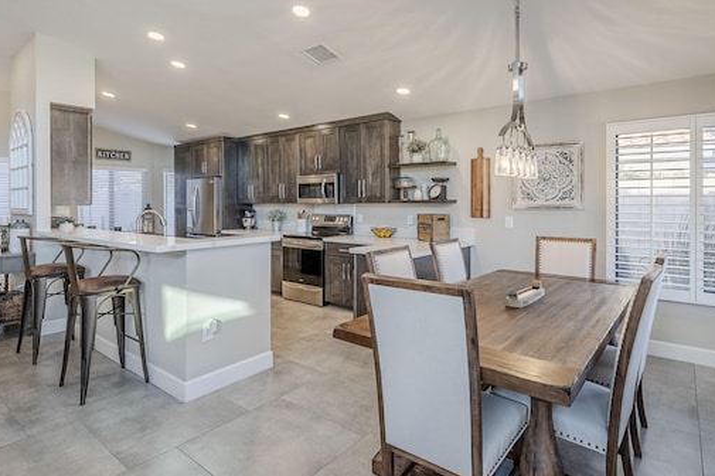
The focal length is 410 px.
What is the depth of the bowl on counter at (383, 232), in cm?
520.3
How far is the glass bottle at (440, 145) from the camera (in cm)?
473.8
